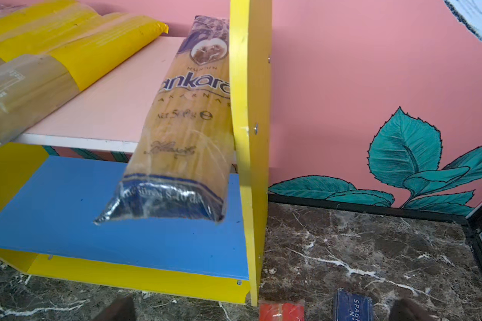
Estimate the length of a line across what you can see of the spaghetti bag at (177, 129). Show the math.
True span ≈ 7.4 cm
Endpoints: (147, 115), (232, 156)
Apparent span = sqrt((232 - 147)^2 + (156 - 115)^2) = 94 px
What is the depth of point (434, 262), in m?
0.573
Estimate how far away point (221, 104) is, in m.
0.207
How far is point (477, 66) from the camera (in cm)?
42.4
